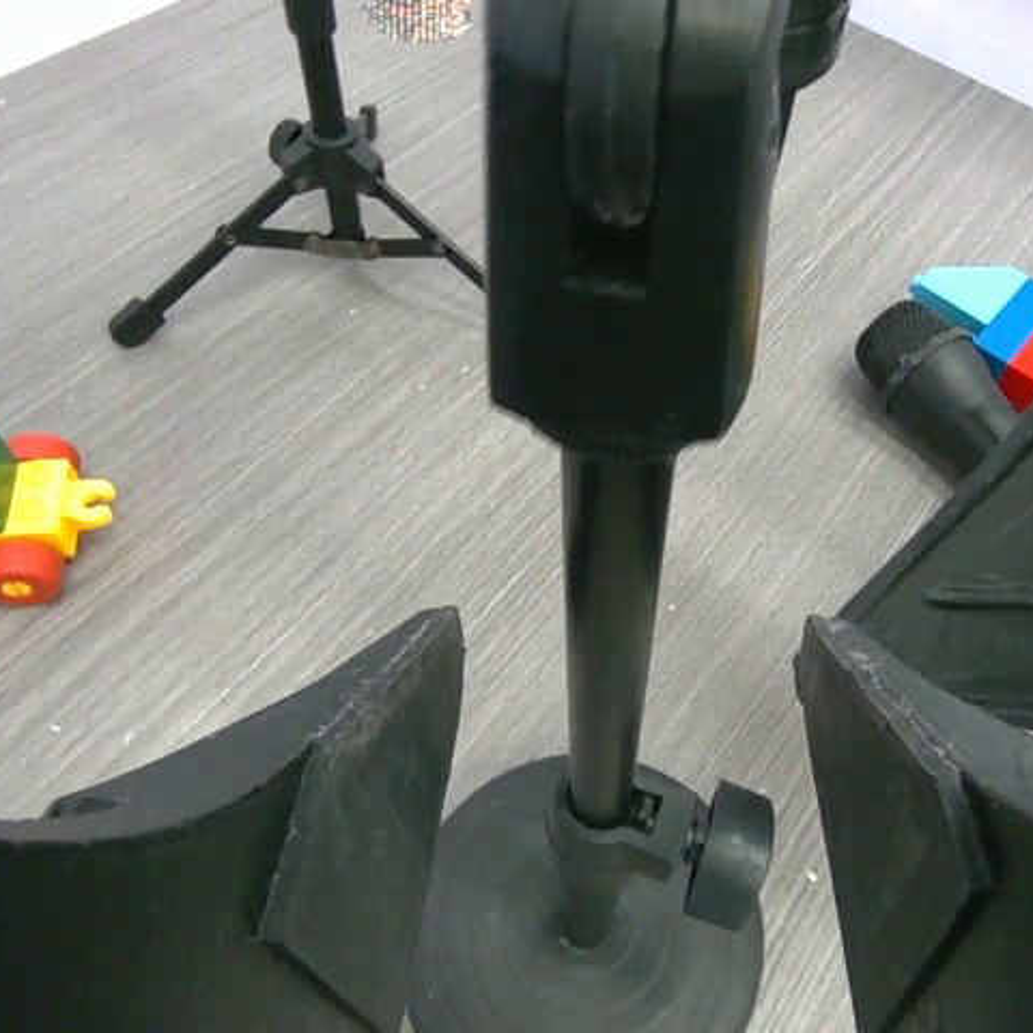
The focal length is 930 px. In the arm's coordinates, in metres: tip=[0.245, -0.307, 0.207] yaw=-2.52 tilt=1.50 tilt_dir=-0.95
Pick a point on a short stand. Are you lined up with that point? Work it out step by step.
Short stand: at (319, 149)
Going straight down, the gripper lands at: (579, 918)
Error right in the picture ≈ -0.124 m
Error up in the picture ≈ 0.279 m
Picture right, in the arm's axes = (cos(yaw), sin(yaw)) = (cos(-2.52), sin(-2.52)) = (-0.813, -0.582)
Picture up, in the arm's axes = (-sin(yaw), cos(yaw)) = (0.582, -0.813)
Move = error right × picture right + error up × picture up = -0.124 × (-0.813, -0.582) + 0.279 × (0.582, -0.813) = (0.263, -0.155) m
Goal = tip + move = (0.245, -0.307) + (0.263, -0.155) = (0.508, -0.462) m
Distance to move = √(0.263² + (-0.155)²) = 0.305 m
Lined up (within 0.02 m)? 0.305 ≥ 0.02, so no
